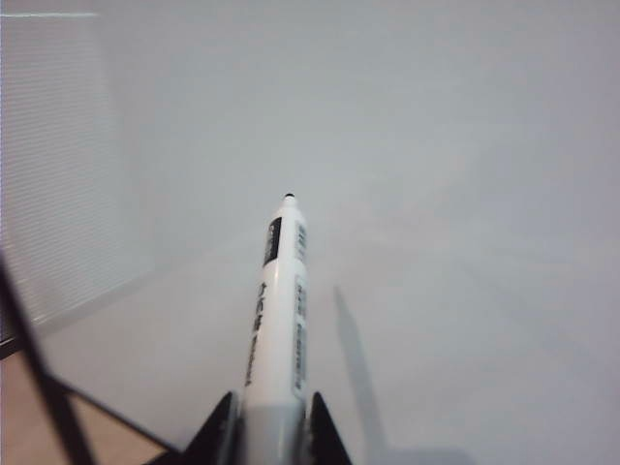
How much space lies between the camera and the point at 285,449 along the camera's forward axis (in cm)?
8.3

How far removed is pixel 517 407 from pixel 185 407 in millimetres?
384

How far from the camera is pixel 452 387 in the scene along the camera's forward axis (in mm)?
290

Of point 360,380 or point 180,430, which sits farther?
point 180,430

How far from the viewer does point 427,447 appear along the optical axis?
316 millimetres

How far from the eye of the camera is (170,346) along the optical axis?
51.2cm

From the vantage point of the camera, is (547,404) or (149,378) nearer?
(547,404)

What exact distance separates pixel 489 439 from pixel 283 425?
9.70 inches

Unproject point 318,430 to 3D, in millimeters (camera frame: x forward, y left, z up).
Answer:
(83, 0, -37)

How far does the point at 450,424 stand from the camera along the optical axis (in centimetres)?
29.8

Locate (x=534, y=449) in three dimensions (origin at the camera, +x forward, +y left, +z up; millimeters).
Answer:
(268, -132, -133)

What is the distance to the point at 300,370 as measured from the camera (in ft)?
0.347

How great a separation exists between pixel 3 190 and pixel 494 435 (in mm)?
600

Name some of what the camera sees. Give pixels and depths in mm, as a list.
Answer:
- marker pen (279, 320): 115 mm

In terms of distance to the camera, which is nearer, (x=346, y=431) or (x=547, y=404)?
(x=547, y=404)

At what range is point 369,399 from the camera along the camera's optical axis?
33.5 centimetres

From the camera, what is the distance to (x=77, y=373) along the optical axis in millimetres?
682

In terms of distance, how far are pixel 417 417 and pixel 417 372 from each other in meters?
0.034
